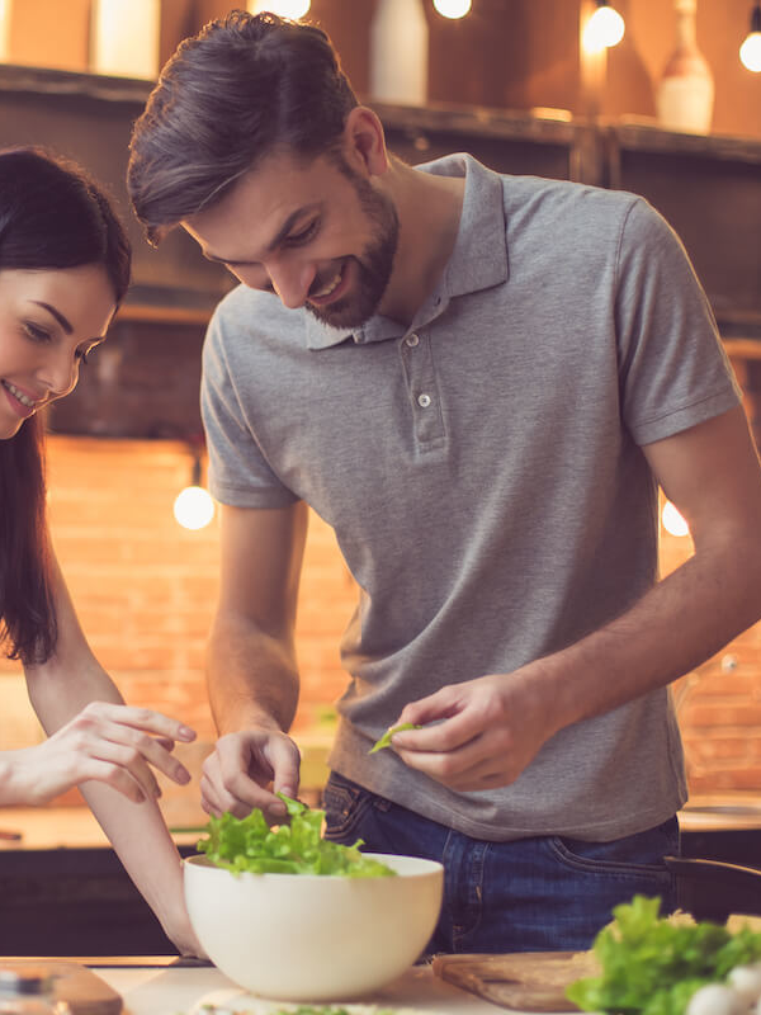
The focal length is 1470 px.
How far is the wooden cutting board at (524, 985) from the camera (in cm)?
119.8
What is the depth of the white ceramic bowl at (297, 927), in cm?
110.8
